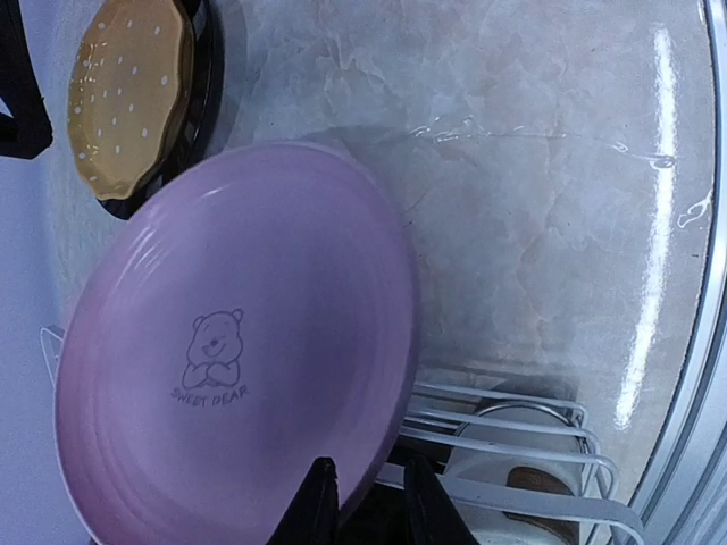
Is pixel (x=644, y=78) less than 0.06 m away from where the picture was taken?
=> no
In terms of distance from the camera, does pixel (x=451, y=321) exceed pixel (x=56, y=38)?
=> no
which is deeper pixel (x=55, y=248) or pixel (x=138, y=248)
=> pixel (x=55, y=248)
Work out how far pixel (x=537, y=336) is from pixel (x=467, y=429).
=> about 0.062 m
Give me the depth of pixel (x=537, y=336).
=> about 0.200 m
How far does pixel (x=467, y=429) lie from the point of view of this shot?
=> about 0.195 m
